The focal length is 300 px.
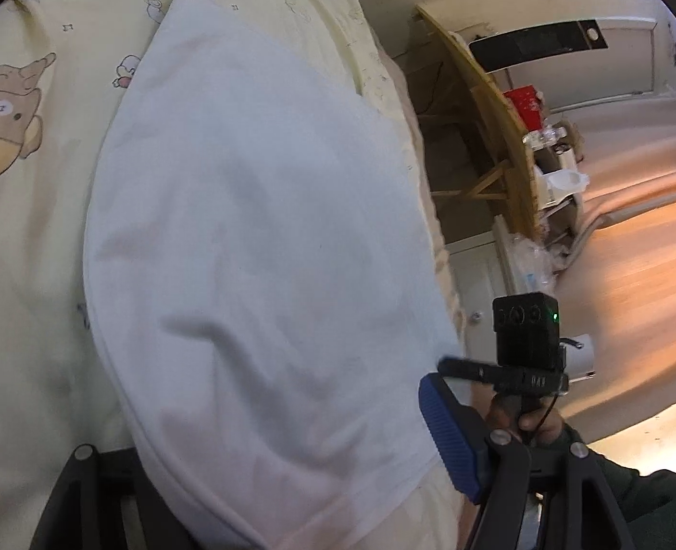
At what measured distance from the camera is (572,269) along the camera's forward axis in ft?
2.827

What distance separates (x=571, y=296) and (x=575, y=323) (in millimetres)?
99

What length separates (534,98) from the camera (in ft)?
2.238

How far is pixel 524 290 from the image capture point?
2.158ft

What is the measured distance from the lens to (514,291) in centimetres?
64.6

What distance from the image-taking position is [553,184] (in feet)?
2.144

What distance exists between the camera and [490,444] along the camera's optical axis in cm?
7.5

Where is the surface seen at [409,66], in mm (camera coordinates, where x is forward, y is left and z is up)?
(1013, -307, 893)

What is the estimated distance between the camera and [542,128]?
2.238ft

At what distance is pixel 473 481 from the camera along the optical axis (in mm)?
66

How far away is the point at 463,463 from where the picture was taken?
77 mm

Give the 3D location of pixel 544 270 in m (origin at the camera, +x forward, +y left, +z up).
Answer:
(0.750, -0.634, 0.023)

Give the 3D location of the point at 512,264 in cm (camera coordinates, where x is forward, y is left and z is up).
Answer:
(67.0, -44.8, 3.3)
